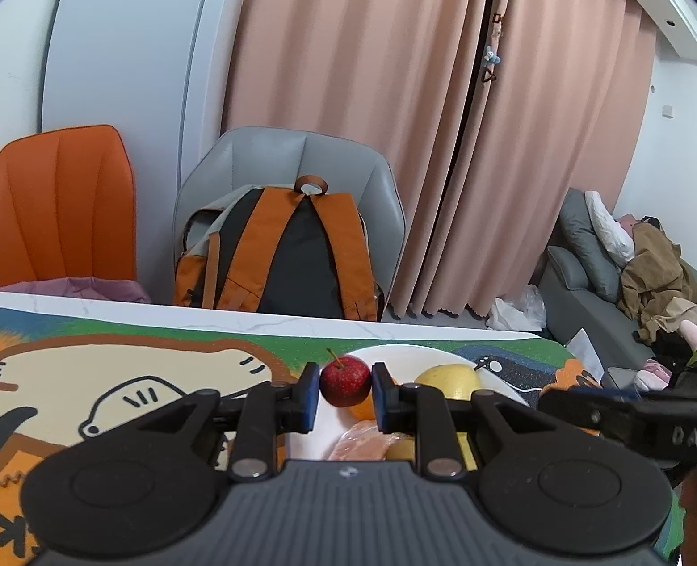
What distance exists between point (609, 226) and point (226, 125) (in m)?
2.059

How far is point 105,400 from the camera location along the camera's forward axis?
8.00 inches

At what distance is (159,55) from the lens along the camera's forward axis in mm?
587

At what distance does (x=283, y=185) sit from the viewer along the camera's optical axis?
0.646 meters

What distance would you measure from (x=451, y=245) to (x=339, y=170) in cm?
103.5

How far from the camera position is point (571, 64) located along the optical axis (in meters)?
1.160

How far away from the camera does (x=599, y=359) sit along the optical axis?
4.007ft

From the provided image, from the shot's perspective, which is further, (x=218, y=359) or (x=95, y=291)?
(x=95, y=291)

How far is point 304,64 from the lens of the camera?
1066mm

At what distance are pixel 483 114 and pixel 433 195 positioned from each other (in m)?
0.449

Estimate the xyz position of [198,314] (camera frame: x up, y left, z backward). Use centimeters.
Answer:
(-3.3, 15.9, -32.7)

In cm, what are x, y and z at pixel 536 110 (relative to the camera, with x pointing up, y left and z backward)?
(85.0, -91.7, -127.4)

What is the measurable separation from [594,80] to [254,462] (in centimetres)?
218.9

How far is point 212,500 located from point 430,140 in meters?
1.428

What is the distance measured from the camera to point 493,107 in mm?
1229

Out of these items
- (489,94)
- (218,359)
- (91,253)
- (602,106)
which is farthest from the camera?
(602,106)

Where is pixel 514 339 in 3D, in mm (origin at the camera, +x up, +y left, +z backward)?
(-76, -227, -411)

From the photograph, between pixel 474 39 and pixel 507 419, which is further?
pixel 474 39

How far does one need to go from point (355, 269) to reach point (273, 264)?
140 mm

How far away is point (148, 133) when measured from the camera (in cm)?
68.4

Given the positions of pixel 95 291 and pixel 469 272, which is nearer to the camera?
pixel 95 291

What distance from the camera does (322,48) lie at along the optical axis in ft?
3.415

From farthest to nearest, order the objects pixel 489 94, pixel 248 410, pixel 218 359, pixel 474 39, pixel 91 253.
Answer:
pixel 489 94 → pixel 474 39 → pixel 91 253 → pixel 218 359 → pixel 248 410
